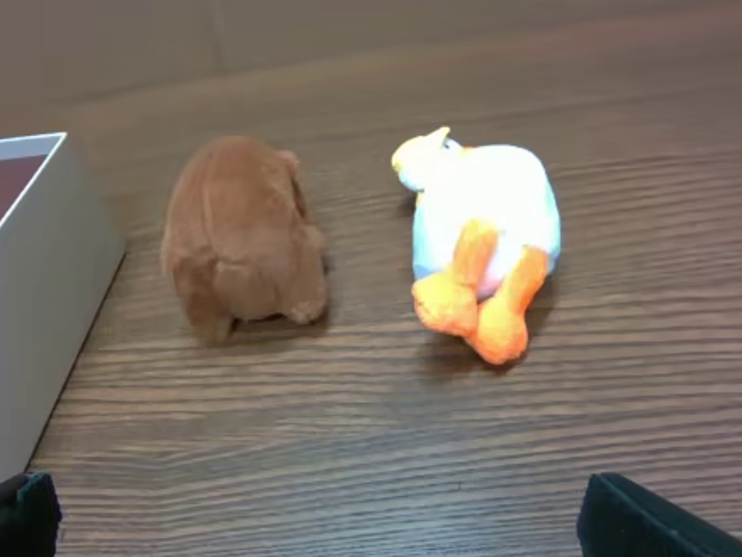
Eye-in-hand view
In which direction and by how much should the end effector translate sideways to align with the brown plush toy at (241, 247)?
left by 0.035 m
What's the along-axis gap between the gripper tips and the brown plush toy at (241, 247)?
0.184 m
